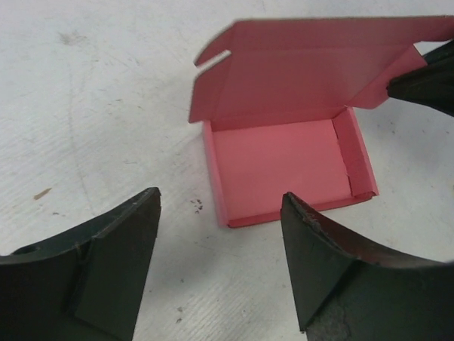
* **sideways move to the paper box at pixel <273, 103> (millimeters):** 36 right
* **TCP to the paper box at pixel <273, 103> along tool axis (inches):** 4
